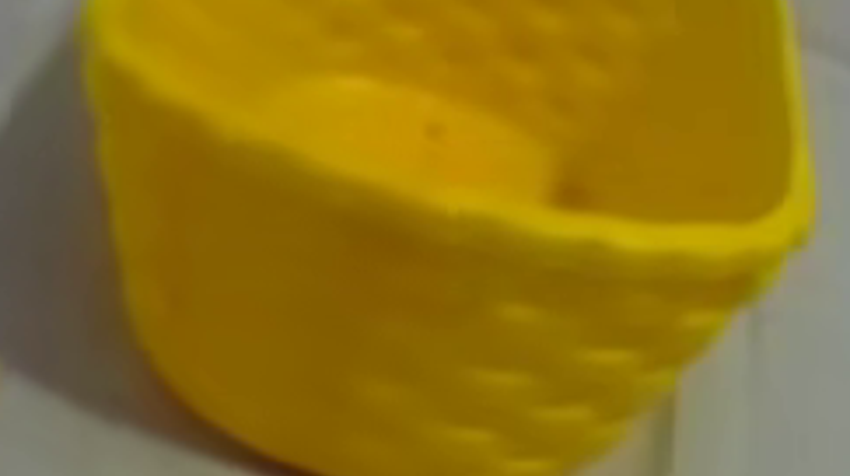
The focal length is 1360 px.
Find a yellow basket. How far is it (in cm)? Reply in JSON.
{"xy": [435, 47], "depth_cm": 52.8}
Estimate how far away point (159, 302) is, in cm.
35.6
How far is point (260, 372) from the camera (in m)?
0.353
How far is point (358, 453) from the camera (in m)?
0.369
